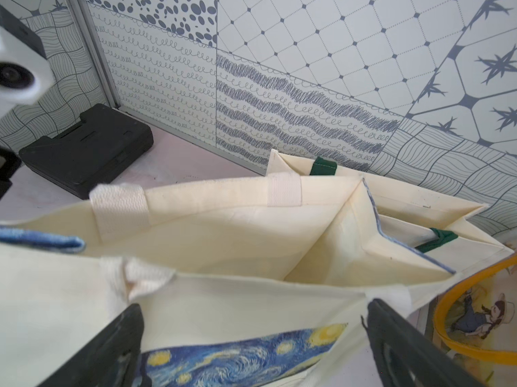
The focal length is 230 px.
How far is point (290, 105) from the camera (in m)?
0.514
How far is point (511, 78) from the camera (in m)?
0.339
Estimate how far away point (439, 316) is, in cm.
40.1
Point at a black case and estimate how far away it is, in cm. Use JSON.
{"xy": [82, 158], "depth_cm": 52.2}
